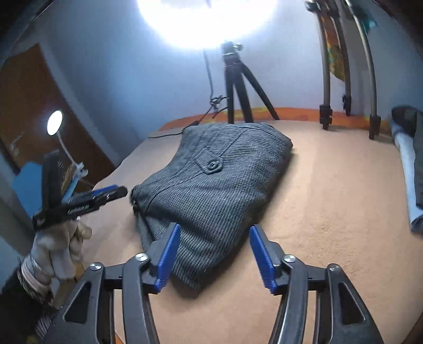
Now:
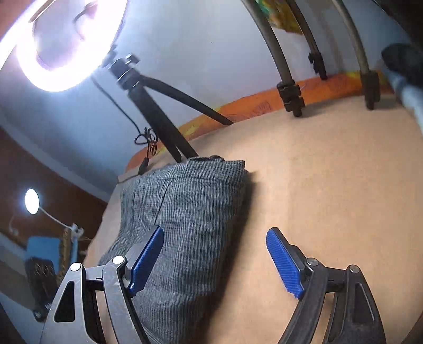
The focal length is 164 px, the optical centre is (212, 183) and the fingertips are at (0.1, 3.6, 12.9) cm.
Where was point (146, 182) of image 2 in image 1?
[221, 126]
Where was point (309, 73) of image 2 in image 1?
[339, 108]
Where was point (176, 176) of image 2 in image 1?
[252, 128]
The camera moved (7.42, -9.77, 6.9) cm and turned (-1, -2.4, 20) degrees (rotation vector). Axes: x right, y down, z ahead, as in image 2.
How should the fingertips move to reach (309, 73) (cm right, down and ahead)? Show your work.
Match in image 1: (339, 108)
Lens distortion: too large to triangulate
Depth by eye ~ 17.4 cm
Right of the camera ~ 14.8 cm
Down from the camera ~ -16.7 cm
Offset = (right, down, depth) - fingertips = (14.8, -16.7, 17.4) - (0.1, 3.6, 12.9) = (14.7, -20.3, 4.5) cm
Between the fingers? no
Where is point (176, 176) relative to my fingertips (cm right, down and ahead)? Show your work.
Match in image 1: (252, 128)
Lens distortion: too large to triangulate
Depth by eye ~ 16.7 cm
Right of the camera = (x - centre x) * depth / focal length = (176 - 212) * 16.7 / 164 = -3.7 cm
Down from the camera = (y - centre y) * depth / focal length = (176 - 183) * 16.7 / 164 = -0.7 cm
Offset = (right, down, depth) - fingertips = (-3.7, -0.7, 16.7) - (0.1, 3.6, 12.9) = (-3.8, -4.3, 3.8) cm
Between the fingers? no
